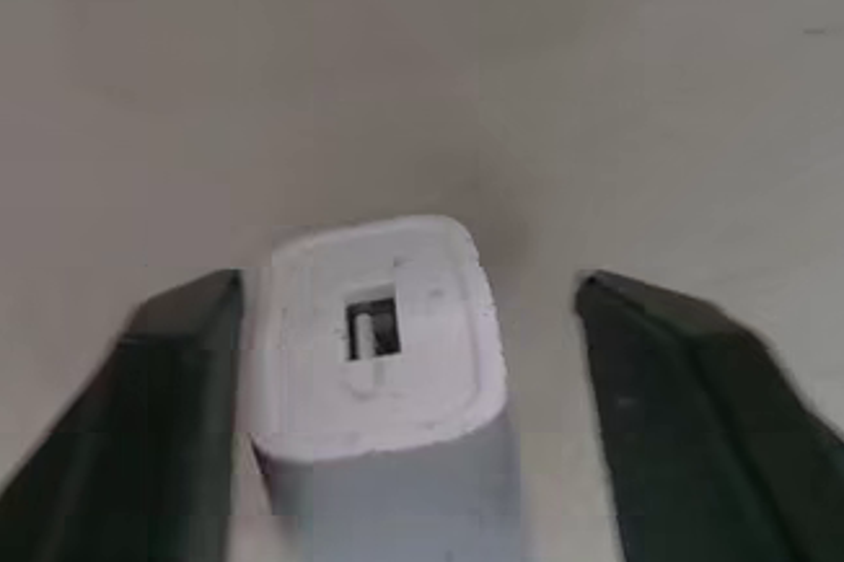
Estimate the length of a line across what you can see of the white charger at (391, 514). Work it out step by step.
Actual size ≈ 2.1 cm
Endpoints: (283, 532), (521, 494)
Apparent size = √((521 − 283)² + (532 − 494)²) = 241 px
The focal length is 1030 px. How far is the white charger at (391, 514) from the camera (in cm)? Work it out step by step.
Distance = focal length × actual size / apparent size = 1030 × 2.1 / 241 = 9.0 cm
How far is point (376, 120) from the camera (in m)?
0.110
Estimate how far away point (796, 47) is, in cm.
10.6
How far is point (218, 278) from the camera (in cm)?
10.7
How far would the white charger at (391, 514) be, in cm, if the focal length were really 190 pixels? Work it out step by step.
Distance = focal length × actual size / apparent size = 190 × 2.1 / 241 = 1.7 cm
